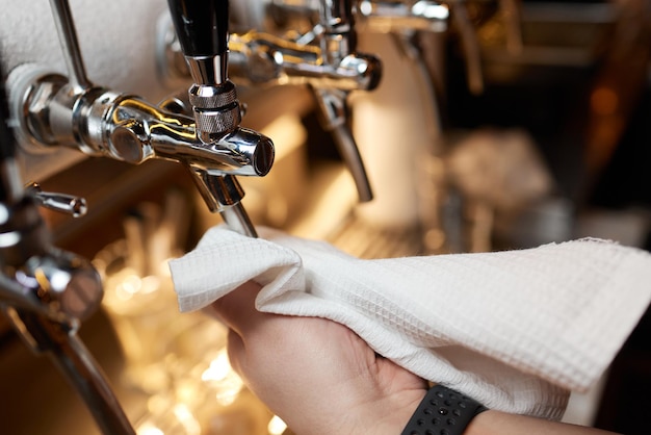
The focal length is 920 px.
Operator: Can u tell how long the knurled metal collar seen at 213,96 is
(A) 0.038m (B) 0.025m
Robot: B
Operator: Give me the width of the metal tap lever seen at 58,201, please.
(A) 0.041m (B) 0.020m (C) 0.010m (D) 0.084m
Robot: C
